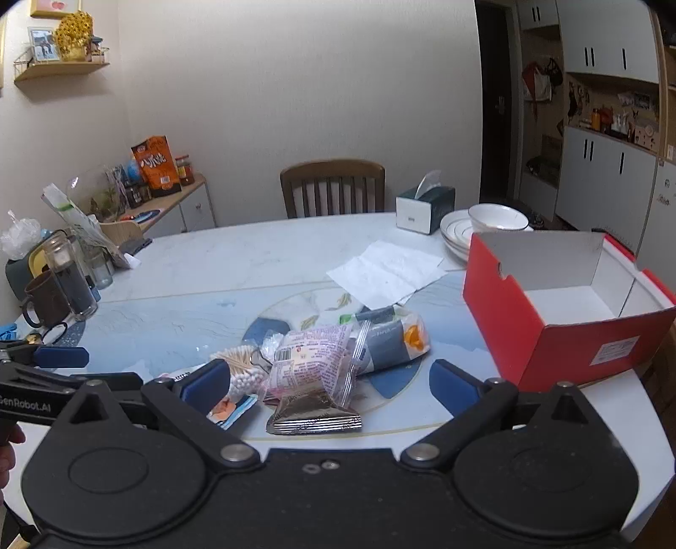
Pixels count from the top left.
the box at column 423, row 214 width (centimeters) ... 9.0
